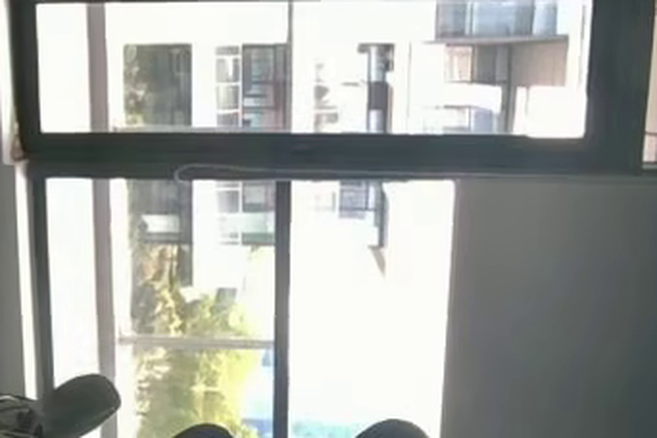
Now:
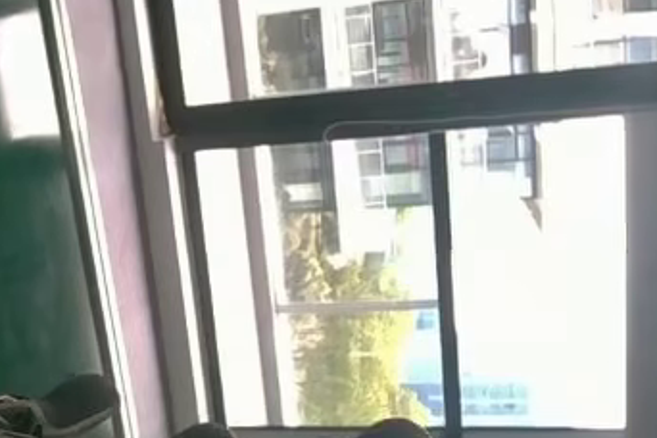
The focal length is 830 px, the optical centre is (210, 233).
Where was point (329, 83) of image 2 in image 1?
[194, 119]
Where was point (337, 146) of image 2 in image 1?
[195, 182]
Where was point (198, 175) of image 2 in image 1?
[48, 201]
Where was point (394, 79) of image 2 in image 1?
[257, 121]
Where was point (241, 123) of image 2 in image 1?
[96, 154]
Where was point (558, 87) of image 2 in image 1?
[398, 149]
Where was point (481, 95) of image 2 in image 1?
[329, 149]
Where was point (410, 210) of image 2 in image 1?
[263, 249]
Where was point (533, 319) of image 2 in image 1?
[362, 365]
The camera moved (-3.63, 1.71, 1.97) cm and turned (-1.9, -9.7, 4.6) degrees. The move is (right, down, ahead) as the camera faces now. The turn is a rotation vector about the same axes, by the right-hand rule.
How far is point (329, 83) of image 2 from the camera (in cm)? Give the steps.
In image 1: (194, 119)
Lens distortion: small
With the camera's turn undone = (194, 119) rotated by (1.9, 9.7, -4.6) degrees = (325, 85)
Disparity in x = 325 - 329 = -4 px, too small to triangulate
Depth ≈ 328.7 cm
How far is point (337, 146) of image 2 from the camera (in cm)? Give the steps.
In image 1: (195, 182)
Lens distortion: small
With the camera's turn undone = (195, 182) rotated by (1.9, 9.7, -4.6) degrees = (331, 149)
Disparity in x = 331 - 337 = -6 px, too small to triangulate
Depth ≈ 338.5 cm
